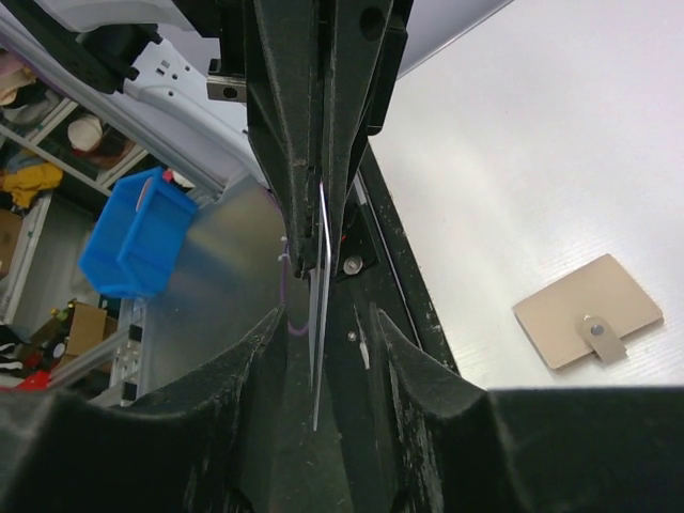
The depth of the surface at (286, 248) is 67.3 cm.
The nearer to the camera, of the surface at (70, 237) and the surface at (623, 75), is the surface at (623, 75).
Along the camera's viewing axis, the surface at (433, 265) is 51.9 cm out.
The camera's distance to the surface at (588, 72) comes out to 52.1 cm.
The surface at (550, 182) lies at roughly 48.2 cm from the camera.
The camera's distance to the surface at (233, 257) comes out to 74.4 cm.
